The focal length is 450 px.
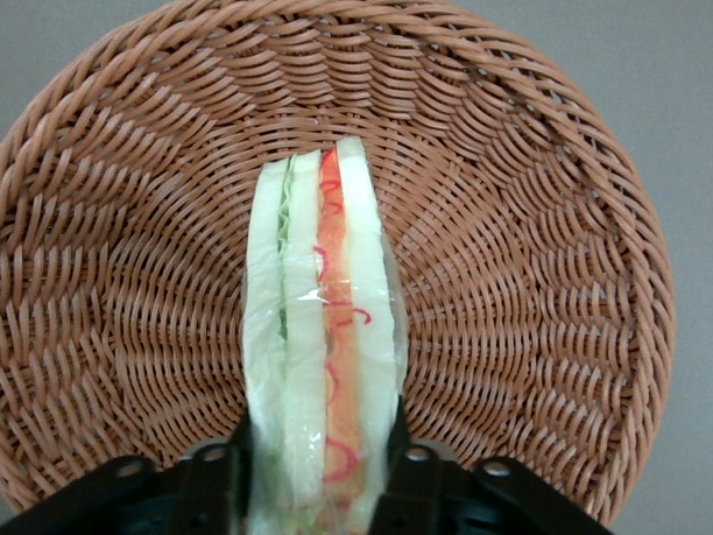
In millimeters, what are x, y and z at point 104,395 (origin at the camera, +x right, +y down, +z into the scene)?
(-127, 64, 226)

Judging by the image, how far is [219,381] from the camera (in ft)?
0.754

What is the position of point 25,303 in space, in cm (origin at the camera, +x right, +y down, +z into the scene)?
(-14.3, 1.6, 19.6)

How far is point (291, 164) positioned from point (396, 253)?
69 millimetres

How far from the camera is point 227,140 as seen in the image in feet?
0.697

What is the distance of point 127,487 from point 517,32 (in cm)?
24.3

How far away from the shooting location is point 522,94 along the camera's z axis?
16.8 centimetres

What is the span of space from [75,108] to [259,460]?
14.5 cm

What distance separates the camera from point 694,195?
0.233 meters

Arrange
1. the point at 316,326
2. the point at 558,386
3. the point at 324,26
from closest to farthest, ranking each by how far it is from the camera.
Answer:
1. the point at 316,326
2. the point at 324,26
3. the point at 558,386

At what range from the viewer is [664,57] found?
0.732ft

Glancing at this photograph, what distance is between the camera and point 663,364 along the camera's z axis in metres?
0.182

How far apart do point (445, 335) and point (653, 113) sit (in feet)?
0.506

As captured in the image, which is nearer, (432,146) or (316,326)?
(316,326)

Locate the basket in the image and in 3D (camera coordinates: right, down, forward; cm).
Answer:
(548,222), at (8.7, -2.1, 20.3)

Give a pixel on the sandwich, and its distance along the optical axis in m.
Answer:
[324, 337], 0.140 m

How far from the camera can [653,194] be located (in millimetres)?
232

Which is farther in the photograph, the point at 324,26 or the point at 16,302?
the point at 16,302

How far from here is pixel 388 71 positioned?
0.612 feet
